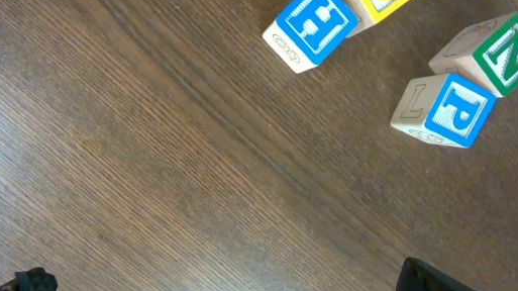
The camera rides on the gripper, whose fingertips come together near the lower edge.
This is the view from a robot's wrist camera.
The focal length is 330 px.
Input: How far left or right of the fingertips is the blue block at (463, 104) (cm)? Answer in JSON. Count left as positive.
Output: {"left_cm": -12.7}
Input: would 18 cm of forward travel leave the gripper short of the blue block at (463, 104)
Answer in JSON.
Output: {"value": false}
